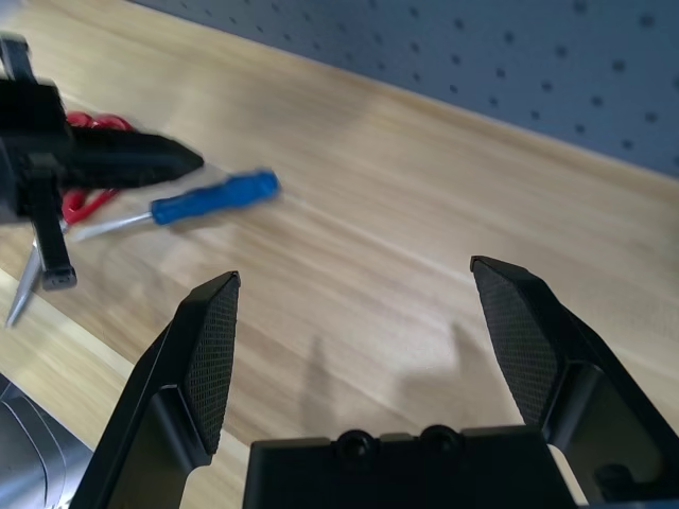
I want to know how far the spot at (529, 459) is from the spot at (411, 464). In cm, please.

1.8

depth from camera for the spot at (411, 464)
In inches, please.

2.4

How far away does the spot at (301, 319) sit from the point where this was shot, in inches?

9.8

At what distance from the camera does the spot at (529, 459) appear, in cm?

6.1

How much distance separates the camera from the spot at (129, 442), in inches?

2.7

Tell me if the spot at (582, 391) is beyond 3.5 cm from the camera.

yes

